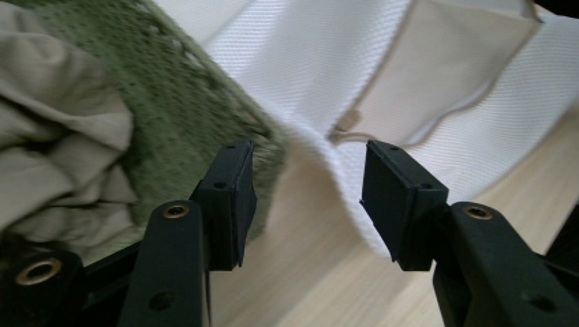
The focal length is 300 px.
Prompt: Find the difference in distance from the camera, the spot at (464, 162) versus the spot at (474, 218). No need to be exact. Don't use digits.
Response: Twenty-one centimetres

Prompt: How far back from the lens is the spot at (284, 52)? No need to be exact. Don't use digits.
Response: Twenty-six centimetres

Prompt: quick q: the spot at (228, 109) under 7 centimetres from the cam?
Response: No

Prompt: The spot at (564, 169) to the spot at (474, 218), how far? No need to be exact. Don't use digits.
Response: Thirty-three centimetres

